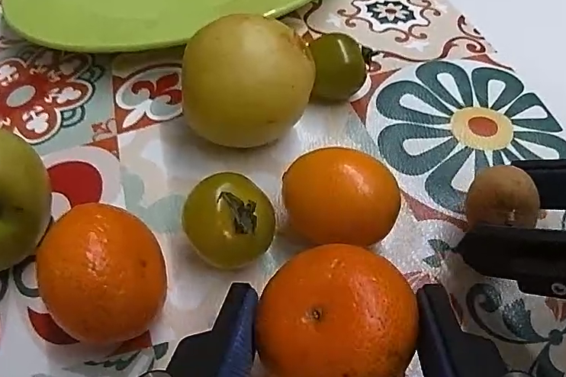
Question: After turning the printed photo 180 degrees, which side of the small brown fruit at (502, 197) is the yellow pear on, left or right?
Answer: Right

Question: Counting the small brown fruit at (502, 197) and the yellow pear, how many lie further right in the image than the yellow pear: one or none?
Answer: One

